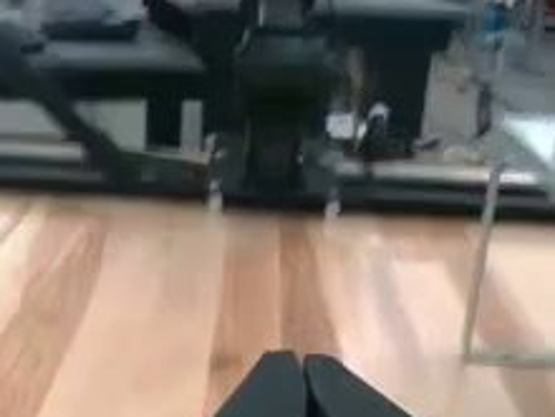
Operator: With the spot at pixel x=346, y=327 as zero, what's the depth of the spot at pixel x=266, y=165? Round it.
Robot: Approx. 22 centimetres.
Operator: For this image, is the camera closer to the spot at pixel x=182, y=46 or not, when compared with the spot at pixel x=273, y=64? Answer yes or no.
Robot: No.
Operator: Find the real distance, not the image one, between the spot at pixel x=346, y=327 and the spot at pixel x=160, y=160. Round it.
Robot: Approx. 32 centimetres.
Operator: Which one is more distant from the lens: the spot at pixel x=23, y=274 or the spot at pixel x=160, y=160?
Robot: The spot at pixel x=160, y=160.
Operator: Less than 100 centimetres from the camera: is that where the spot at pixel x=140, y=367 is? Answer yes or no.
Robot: Yes.
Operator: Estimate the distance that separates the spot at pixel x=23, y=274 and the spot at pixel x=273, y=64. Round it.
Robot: Approx. 28 centimetres.
